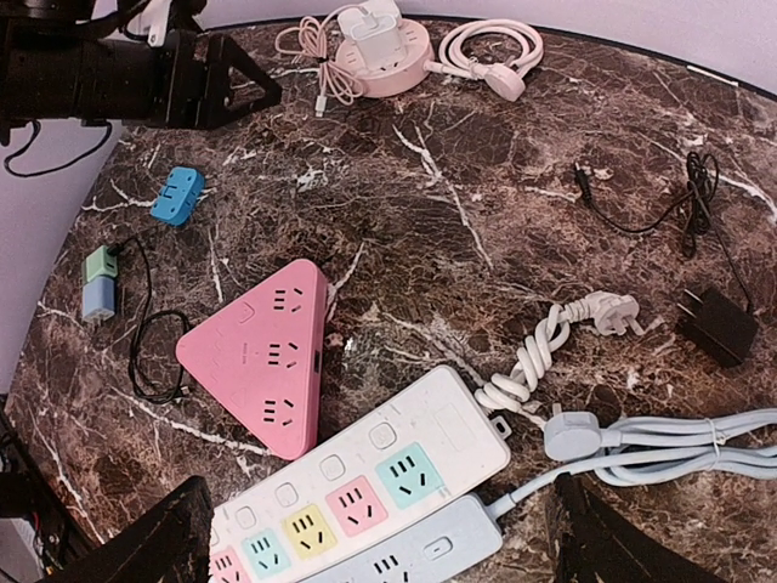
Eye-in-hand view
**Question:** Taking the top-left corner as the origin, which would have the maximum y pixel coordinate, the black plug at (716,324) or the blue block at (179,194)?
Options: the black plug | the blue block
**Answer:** the black plug

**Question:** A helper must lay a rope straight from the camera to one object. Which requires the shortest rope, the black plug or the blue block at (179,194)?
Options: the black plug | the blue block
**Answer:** the black plug

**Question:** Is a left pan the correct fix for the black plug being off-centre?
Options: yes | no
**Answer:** no

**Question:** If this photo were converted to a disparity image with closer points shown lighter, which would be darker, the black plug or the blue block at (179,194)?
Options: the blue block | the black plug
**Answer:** the blue block

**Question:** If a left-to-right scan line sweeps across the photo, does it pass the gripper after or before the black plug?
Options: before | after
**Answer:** before

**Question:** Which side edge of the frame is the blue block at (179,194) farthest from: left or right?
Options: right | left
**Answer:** right

